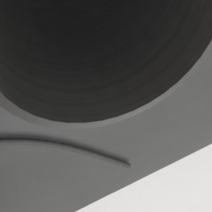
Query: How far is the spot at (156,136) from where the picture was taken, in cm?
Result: 32.8 cm
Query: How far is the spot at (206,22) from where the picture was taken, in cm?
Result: 10.2 cm
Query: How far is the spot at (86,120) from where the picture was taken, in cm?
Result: 10.8 cm
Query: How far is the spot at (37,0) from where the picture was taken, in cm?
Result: 14.5 cm
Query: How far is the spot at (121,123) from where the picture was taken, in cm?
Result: 29.1 cm
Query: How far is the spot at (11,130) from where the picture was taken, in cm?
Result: 24.7 cm
